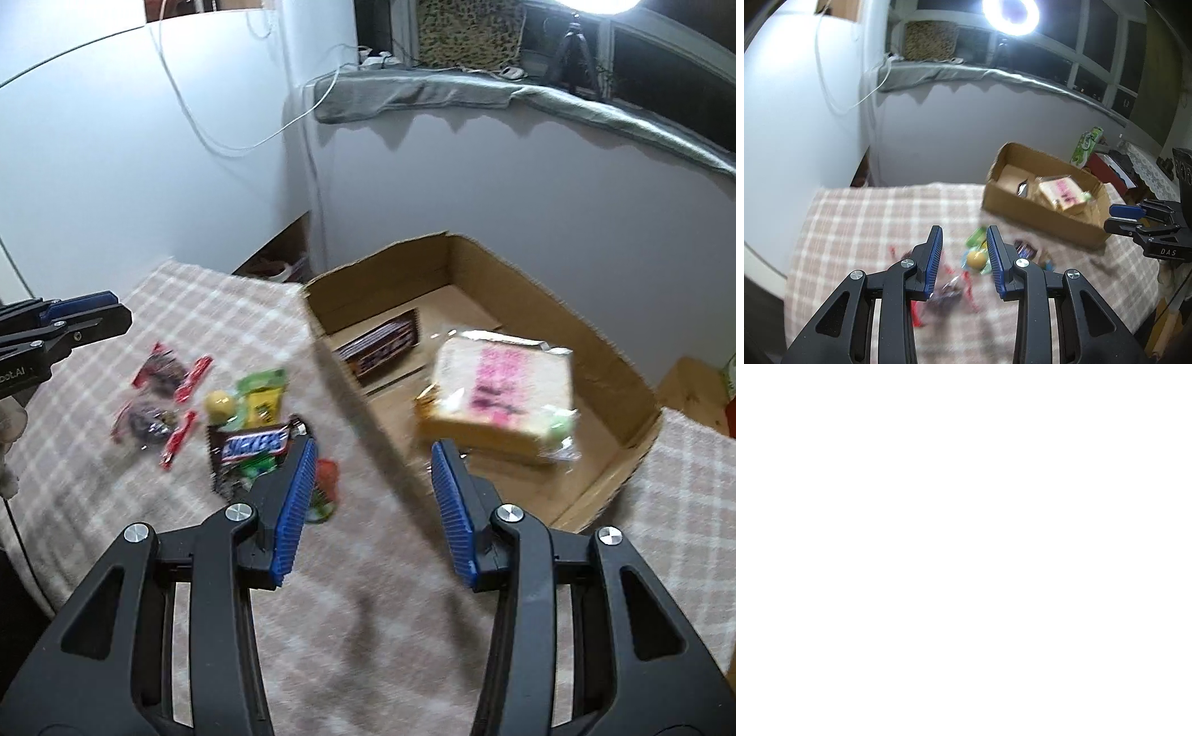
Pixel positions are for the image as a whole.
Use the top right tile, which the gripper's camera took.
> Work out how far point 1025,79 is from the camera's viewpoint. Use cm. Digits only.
57.7
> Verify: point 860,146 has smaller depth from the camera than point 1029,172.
no
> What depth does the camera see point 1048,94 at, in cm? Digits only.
62.6
